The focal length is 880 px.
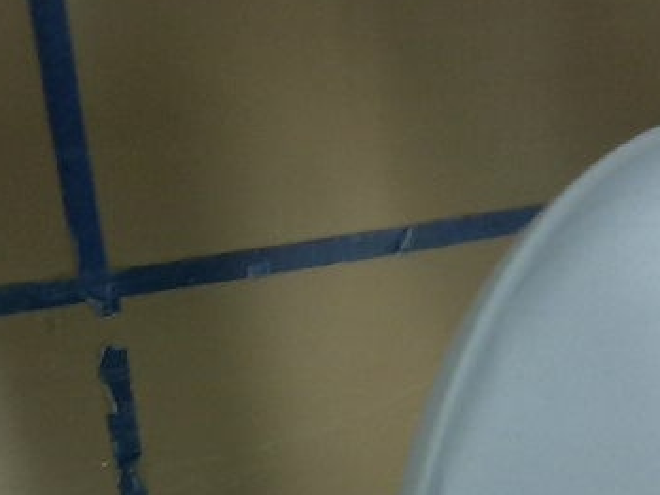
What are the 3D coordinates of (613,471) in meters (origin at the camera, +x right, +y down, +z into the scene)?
(0.064, 0.051, 0.197)

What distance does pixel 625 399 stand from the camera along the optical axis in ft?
0.646

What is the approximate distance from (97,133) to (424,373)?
14.7 centimetres

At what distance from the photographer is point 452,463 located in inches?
7.02

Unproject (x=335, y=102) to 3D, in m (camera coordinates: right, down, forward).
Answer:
(0.002, -0.046, 0.284)

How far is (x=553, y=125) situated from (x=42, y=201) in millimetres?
172

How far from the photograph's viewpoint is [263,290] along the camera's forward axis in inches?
11.74

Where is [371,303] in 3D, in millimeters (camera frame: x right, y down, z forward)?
(15, 20, 311)

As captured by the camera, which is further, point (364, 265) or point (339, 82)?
point (364, 265)

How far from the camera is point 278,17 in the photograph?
271 mm

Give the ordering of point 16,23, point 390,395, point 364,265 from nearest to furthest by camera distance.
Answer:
point 16,23, point 364,265, point 390,395

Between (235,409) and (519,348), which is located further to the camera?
(235,409)

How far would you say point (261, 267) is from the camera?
0.295 metres

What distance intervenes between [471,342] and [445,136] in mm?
131

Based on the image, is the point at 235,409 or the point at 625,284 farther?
the point at 235,409

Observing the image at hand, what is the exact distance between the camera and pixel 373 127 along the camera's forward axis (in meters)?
0.290

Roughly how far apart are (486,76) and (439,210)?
4.7 cm

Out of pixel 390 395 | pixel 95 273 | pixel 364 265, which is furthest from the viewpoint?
pixel 390 395

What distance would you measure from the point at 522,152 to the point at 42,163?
0.159 m

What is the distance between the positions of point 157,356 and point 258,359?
0.035m

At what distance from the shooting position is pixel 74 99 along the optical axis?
26.2 cm

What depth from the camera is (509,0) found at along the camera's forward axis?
289mm

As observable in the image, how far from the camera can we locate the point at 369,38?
0.281 m
